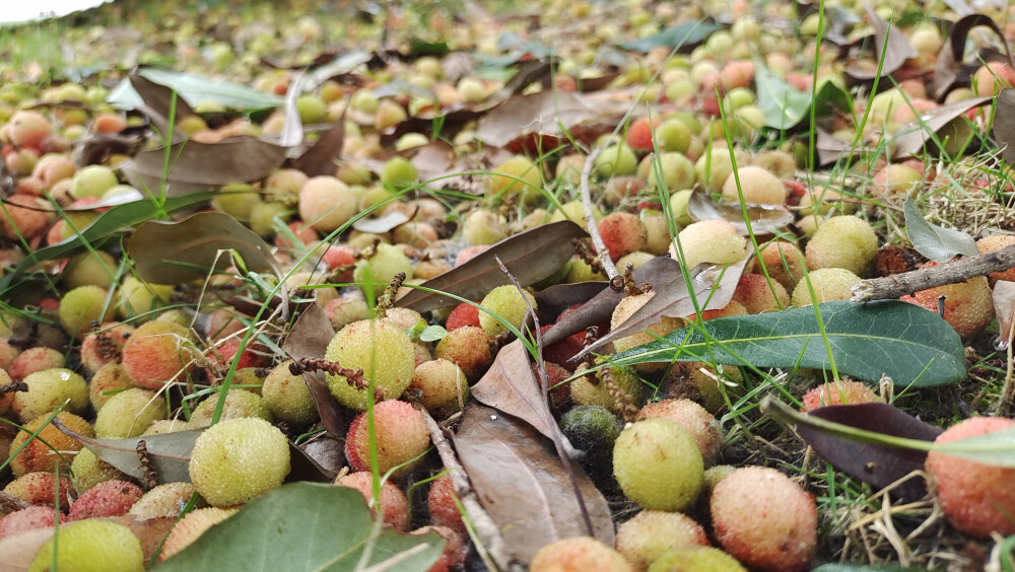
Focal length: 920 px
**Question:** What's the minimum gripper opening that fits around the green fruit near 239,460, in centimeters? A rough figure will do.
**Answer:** 3 centimeters

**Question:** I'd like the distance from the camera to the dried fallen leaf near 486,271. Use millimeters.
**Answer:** 312 millimeters

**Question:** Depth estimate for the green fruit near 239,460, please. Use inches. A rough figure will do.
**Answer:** 9 inches

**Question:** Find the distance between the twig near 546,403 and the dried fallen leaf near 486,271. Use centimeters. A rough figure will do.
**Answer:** 8 centimeters

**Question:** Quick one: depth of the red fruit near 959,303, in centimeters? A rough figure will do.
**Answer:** 26 centimeters

